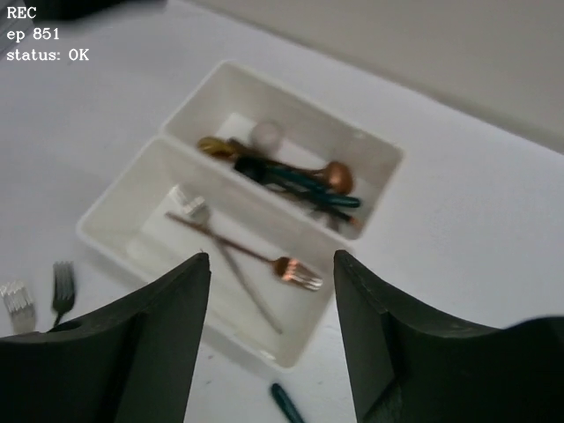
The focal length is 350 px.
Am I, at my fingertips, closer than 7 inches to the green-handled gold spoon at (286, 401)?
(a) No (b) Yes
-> a
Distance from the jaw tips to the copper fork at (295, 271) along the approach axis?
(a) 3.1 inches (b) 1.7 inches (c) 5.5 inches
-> c
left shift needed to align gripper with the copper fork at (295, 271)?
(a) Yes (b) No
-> b
